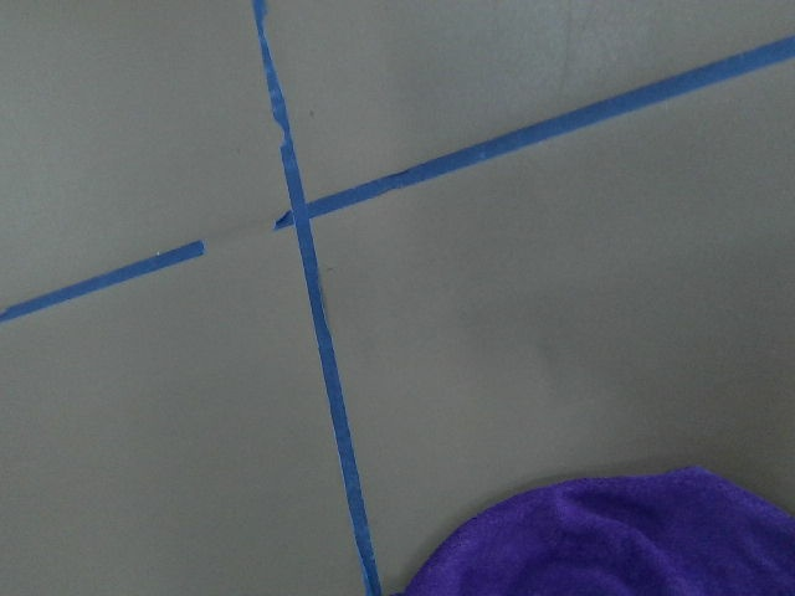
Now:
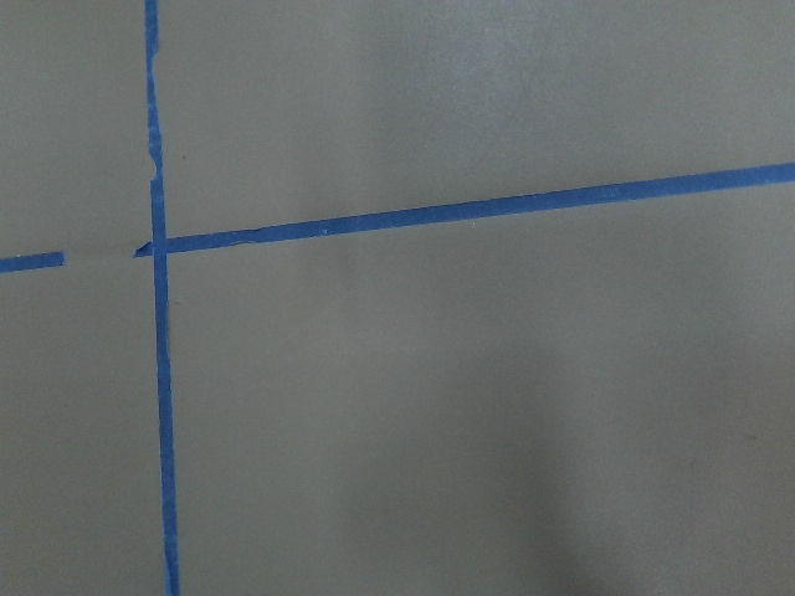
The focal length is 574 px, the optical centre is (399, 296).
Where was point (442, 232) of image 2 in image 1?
[625, 125]
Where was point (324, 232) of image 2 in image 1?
[481, 157]
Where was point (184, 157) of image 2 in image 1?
[311, 113]
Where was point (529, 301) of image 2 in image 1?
[754, 181]
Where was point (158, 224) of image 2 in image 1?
[295, 190]
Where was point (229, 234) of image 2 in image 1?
[373, 183]
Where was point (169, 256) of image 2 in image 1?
[312, 221]
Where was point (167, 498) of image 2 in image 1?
[350, 484]
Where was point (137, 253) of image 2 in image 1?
[277, 225]
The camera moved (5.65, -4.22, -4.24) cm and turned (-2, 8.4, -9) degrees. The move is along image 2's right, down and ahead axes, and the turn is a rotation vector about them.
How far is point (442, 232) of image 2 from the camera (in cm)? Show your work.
Match in image 1: (625, 125)
Lens distortion: small
With the camera's turn undone = (625, 125) rotated by (2, -8.4, 9) degrees = (559, 142)
Disparity in x = 559 - 442 = 117 px
Pixels from centre = 559 - 399 = 160 px
Depth = (focal length * move right - pixels from centre * move ahead) / disparity = (574 * 5.65 - 160 * (-4.24)) / 117 = (3243.1 - (-678.4)) / 117 = 3921.5 / 117 = 33.5 cm
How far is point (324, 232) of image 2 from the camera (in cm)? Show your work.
Match in image 1: (481, 157)
Lens distortion: small
With the camera's turn undone = (481, 157) rotated by (2, -8.4, 9) degrees = (419, 146)
Disparity in x = 419 - 324 = 95 px
Pixels from centre = 419 - 399 = 20 px
Depth = (focal length * move right - pixels from centre * move ahead) / disparity = (574 * 5.65 - 20 * (-4.24)) / 95 = (3243.1 - (-84.8)) / 95 = 3327.9 / 95 = 35.0 cm
